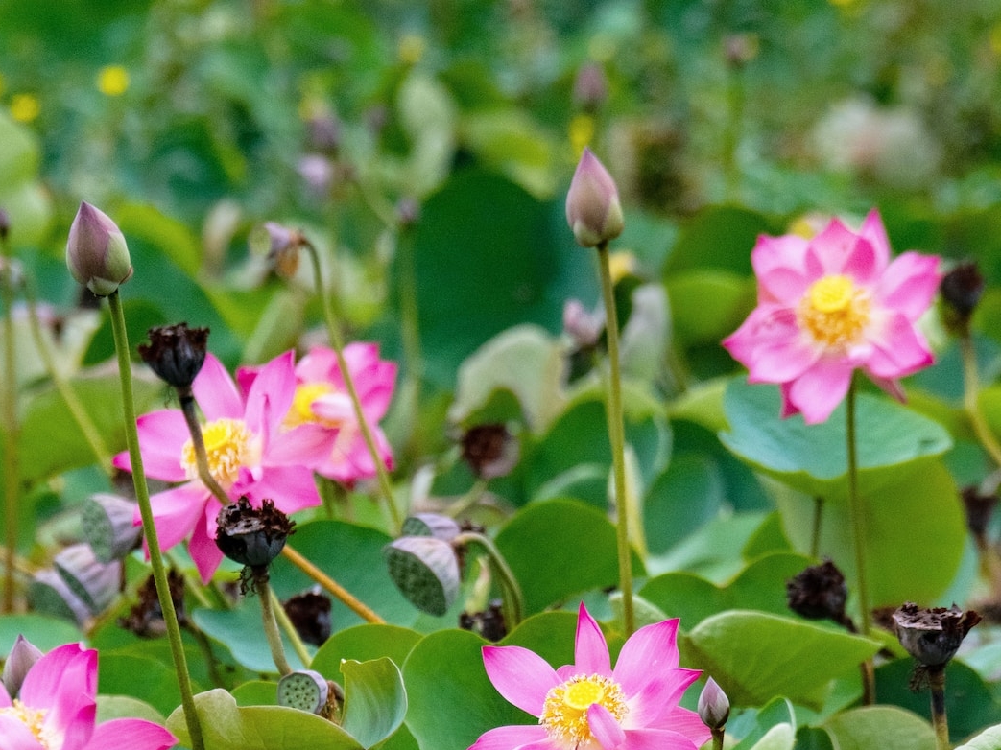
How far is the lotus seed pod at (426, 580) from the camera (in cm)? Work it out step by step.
Opposite edges: (433, 536), (433, 615)
True size ≈ 6.4 cm
Apparent size = 615 - 536 = 79 px
Focal length ≈ 16280 px
Depth = focal length * true size / apparent size = 16280 * 6.4 / 79 = 1318.9 cm
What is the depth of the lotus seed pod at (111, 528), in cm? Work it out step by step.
Opposite edges: (106, 493), (106, 563)
True size ≈ 5.7 cm
Apparent size = 563 - 493 = 70 px
Depth = focal length * true size / apparent size = 16280 * 5.7 / 70 = 1325.7 cm
